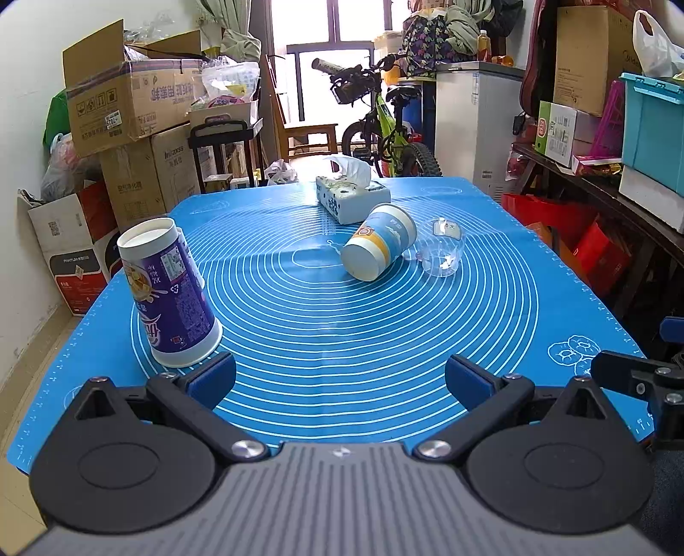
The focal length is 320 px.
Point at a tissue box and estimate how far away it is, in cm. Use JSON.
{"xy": [350, 201], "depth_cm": 47.4}
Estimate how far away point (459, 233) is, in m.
0.353
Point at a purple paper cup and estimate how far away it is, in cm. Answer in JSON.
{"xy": [184, 331], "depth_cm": 25.1}
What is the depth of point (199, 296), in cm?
26.4
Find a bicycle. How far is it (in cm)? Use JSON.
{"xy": [388, 141], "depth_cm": 114.6}
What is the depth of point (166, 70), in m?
0.692
